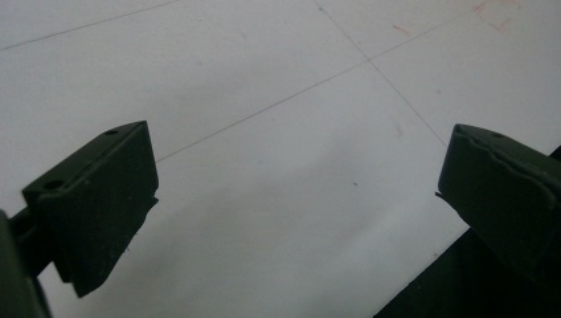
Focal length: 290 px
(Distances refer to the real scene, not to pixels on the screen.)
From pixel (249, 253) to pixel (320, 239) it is 3.2 cm.
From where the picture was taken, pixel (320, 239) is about 12.9 cm away.
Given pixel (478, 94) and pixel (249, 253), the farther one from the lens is pixel (478, 94).
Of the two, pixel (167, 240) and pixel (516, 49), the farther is pixel (516, 49).
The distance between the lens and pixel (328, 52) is 17.8 cm.
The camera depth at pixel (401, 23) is 20.0 cm.
